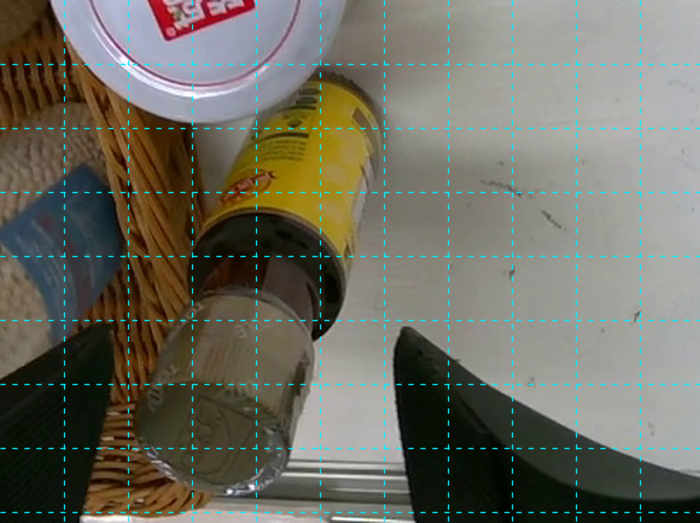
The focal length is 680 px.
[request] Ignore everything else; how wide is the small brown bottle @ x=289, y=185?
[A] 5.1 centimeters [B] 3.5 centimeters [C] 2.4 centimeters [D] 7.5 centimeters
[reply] B
